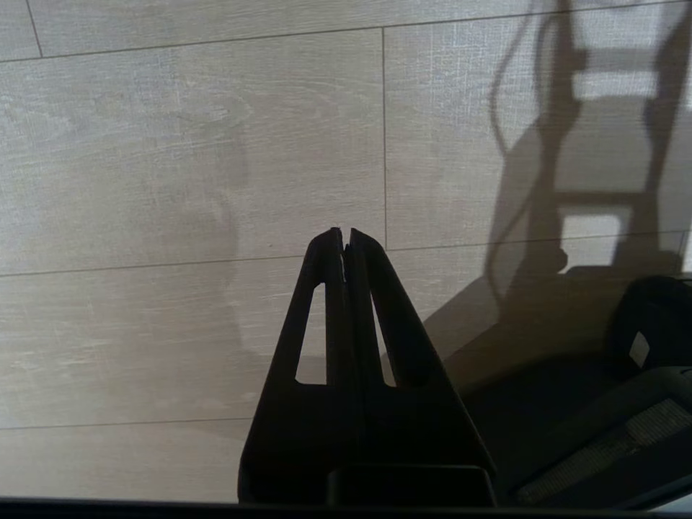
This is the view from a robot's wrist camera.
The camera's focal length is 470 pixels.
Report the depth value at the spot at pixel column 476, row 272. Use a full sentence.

The spot at pixel column 476, row 272 appears at a camera distance of 47.8 centimetres.

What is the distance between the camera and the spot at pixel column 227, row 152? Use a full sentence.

The estimated depth of the spot at pixel column 227, row 152 from the camera is 41.5 centimetres.

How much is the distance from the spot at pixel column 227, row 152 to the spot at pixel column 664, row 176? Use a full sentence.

As the crow flies, the spot at pixel column 227, row 152 to the spot at pixel column 664, row 176 is 39.7 centimetres.

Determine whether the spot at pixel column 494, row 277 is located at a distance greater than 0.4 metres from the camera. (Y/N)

Y

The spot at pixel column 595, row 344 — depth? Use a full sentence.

The distance from the camera to the spot at pixel column 595, row 344 is 51.9 centimetres.

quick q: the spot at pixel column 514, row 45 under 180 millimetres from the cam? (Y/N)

N

